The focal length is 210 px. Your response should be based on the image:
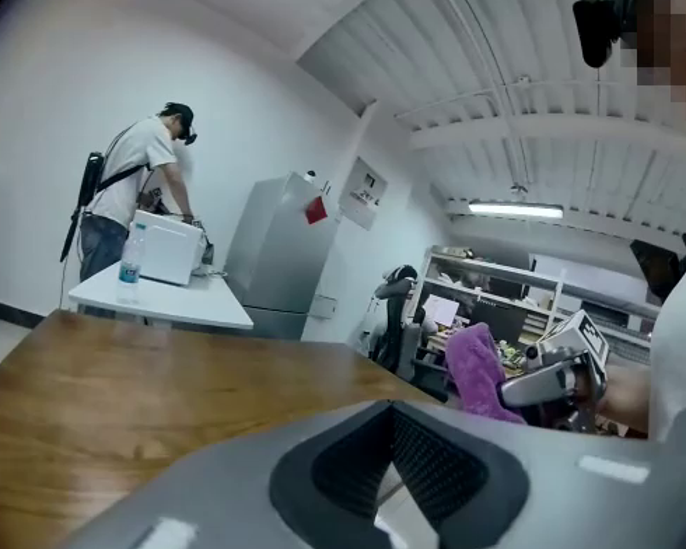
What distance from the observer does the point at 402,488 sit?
0.762 ft

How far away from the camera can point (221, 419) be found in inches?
11.90

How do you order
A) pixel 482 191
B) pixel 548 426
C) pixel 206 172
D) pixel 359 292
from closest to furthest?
pixel 548 426 → pixel 206 172 → pixel 359 292 → pixel 482 191

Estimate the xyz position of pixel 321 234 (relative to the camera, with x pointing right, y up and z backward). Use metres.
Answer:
(-0.163, 0.295, -1.584)

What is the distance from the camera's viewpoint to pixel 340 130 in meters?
2.110

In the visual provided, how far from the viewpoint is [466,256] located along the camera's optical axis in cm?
293.8

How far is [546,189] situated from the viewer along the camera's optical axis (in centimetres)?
194.5

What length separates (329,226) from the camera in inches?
63.54

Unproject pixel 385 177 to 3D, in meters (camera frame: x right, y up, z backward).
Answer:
(0.465, 1.149, -2.349)

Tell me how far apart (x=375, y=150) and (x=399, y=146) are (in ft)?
1.430

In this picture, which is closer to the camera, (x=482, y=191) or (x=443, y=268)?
(x=482, y=191)

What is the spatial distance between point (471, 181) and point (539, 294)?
7.191 ft

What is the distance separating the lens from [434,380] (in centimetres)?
148.0

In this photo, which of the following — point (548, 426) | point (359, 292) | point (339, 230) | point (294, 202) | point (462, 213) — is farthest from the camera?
point (462, 213)

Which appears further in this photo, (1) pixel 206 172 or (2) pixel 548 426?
(1) pixel 206 172

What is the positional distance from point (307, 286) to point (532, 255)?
371.0 centimetres

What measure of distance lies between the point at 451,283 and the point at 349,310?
1.754 metres

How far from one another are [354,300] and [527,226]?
3165mm

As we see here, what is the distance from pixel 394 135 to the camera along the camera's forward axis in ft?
7.539

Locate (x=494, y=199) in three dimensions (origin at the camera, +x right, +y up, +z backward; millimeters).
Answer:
(2399, 1298, -2812)

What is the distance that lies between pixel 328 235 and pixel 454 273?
9.364 feet

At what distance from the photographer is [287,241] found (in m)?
1.400

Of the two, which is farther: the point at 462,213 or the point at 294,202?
the point at 462,213
